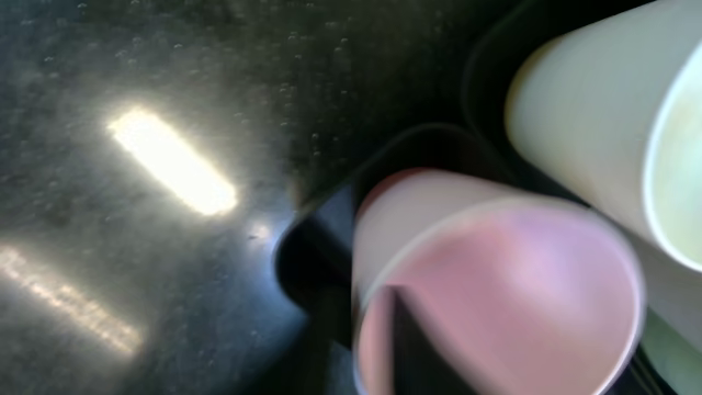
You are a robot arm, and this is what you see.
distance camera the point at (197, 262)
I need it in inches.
Roughly 6.5 inches
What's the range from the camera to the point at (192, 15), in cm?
Roughly 13.5 centimetres
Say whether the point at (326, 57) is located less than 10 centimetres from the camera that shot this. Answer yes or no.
No
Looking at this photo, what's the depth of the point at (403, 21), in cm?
Roughly 14.3 centimetres
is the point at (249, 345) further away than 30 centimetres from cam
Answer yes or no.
No
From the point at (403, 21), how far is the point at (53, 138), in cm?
Roughly 14.9 centimetres
